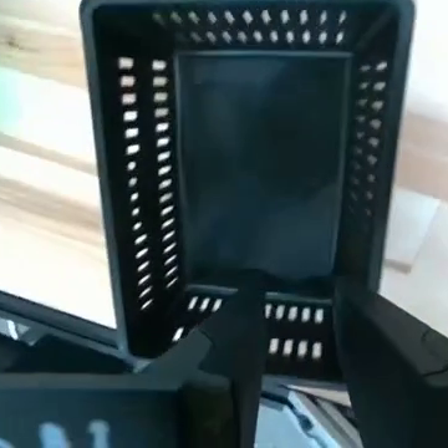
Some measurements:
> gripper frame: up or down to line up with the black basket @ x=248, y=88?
To aim directly at the black basket @ x=248, y=88, the end effector must shift, in its own frame, up.
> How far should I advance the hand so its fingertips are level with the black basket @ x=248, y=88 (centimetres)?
The approach depth from the fingertips to the black basket @ x=248, y=88 is about 10.3 cm.
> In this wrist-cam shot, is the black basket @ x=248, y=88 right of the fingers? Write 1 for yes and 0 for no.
0
